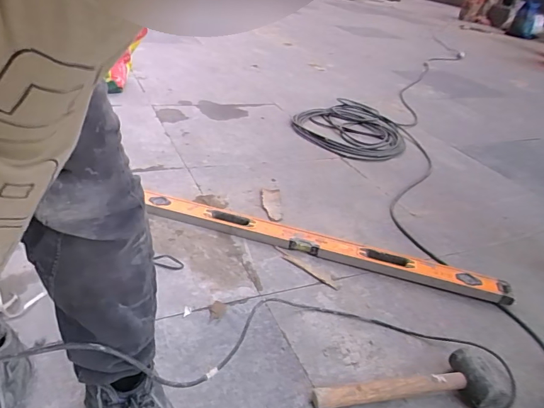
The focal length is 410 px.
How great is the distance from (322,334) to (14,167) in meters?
0.686

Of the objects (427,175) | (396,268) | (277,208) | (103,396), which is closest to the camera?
(103,396)

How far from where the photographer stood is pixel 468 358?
735mm

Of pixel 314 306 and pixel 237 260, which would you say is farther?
pixel 237 260

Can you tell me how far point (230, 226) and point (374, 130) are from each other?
1142 millimetres

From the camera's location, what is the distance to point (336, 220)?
123.5 centimetres

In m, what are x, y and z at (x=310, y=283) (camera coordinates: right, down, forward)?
(0.089, 0.184, 0.954)

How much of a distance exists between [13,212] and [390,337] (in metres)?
0.747

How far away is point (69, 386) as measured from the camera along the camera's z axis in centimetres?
65.4

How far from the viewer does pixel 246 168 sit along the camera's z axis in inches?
57.17

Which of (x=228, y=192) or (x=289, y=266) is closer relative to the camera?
(x=289, y=266)

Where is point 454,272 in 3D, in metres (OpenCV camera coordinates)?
(0.434, 0.164, 0.977)

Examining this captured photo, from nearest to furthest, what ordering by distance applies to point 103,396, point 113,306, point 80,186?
1. point 80,186
2. point 113,306
3. point 103,396

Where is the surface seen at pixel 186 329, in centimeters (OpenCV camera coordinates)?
(-16.5, 24.1, 78.6)

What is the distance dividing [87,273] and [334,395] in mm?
455

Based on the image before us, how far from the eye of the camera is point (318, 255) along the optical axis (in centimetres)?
102.7

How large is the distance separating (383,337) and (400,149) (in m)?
1.119

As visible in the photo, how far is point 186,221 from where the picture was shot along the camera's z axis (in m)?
1.072

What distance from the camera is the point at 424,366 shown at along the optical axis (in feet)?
2.502

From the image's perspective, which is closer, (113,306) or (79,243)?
(79,243)

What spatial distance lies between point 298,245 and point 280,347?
0.321 metres

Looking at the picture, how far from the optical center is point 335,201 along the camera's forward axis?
136.6 centimetres

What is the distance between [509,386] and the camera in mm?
756
